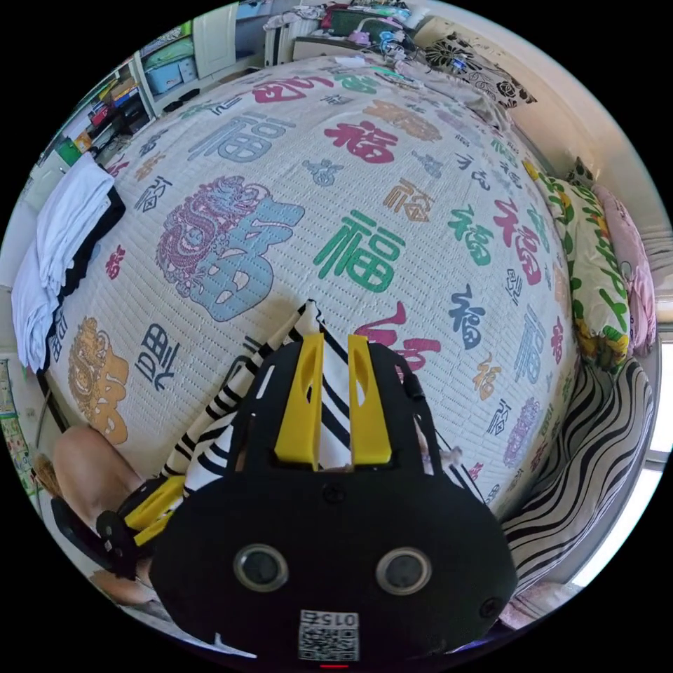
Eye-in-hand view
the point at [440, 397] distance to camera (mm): 251
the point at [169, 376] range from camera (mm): 190
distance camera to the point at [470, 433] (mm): 261
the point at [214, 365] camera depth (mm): 203
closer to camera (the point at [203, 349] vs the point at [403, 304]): point at [203, 349]
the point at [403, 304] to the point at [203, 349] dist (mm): 253
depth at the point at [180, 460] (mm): 183
